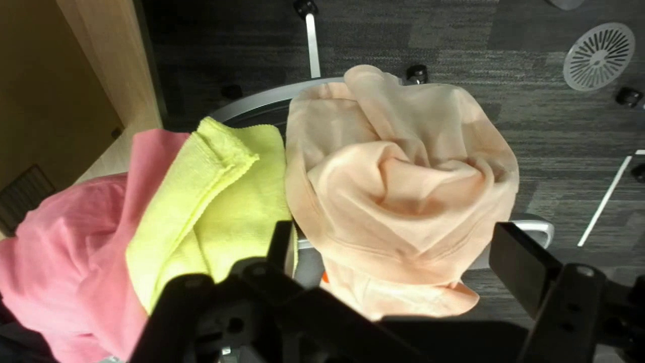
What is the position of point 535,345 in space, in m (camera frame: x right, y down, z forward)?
(0.043, 0.033, 0.076)

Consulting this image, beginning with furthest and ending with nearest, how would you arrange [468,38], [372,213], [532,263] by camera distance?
[468,38]
[372,213]
[532,263]

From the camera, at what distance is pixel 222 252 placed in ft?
0.845

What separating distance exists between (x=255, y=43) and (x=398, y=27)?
467 mm

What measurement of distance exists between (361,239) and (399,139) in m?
0.083

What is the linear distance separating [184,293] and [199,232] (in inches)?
6.89

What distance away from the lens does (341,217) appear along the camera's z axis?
0.238 meters

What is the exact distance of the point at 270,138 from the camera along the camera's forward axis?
12.56 inches

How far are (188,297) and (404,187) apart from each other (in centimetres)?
15.8

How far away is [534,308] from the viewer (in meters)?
0.129

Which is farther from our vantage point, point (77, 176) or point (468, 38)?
point (468, 38)

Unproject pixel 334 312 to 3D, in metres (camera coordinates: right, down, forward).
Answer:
(0.003, 0.031, 0.088)

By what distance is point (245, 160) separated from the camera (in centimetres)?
25.4

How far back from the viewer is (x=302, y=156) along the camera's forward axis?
0.289 metres

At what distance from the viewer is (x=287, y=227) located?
0.481 ft

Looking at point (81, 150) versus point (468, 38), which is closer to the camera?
point (81, 150)

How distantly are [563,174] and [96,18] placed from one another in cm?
164.8

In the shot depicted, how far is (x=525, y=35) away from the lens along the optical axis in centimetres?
121.1

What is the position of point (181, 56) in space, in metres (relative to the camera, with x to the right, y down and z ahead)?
(-0.477, -0.426, 1.235)

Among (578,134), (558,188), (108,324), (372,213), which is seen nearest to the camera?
(372,213)

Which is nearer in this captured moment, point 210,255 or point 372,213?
point 372,213

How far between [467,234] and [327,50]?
1.104 m

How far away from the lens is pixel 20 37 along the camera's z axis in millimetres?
410
